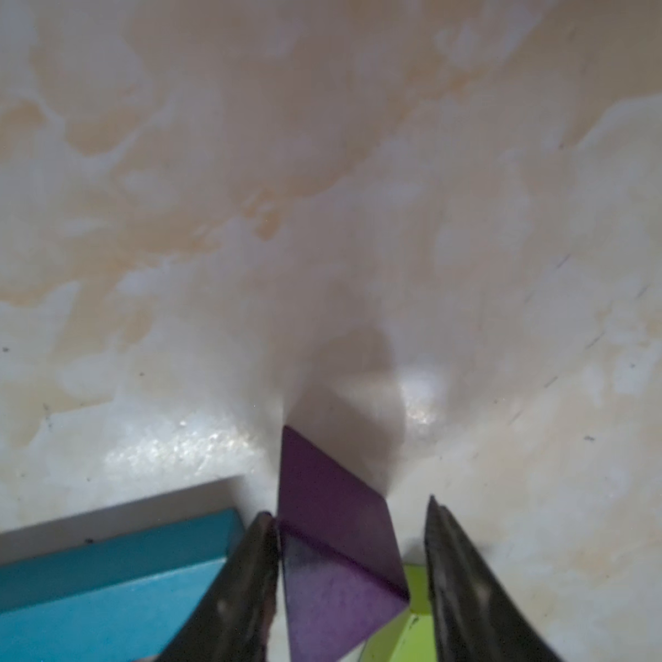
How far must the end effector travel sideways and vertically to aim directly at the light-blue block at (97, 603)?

68 mm to the left and 18 mm down

